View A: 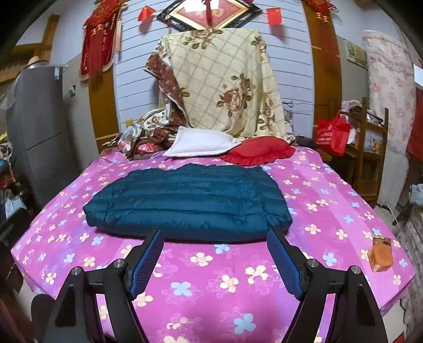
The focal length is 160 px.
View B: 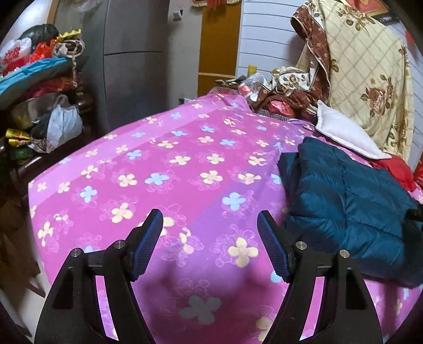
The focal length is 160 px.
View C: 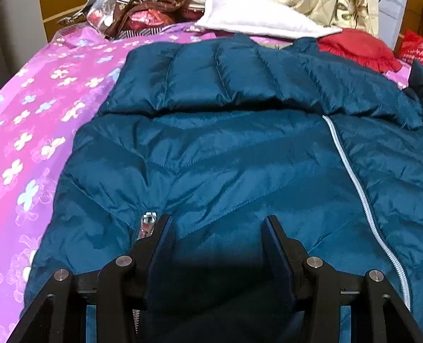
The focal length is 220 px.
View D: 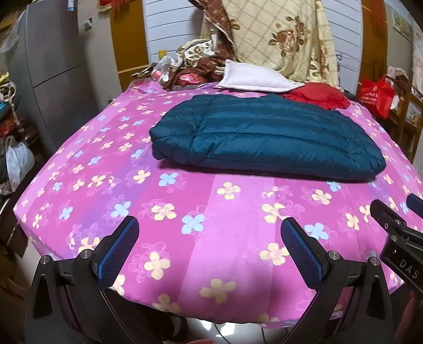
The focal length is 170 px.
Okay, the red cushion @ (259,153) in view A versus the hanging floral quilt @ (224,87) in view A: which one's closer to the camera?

I'd say the red cushion.

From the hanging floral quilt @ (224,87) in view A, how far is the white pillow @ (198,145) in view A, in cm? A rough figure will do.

Estimated: 52 cm.

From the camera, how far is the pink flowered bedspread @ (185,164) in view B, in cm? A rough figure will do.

Close to 33 cm.

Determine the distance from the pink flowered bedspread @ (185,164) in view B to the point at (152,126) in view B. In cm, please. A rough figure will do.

Around 24 cm.

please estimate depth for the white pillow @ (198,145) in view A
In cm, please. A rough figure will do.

Looks like 89 cm.

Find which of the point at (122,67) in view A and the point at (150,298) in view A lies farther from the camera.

The point at (122,67) in view A is the farther one.

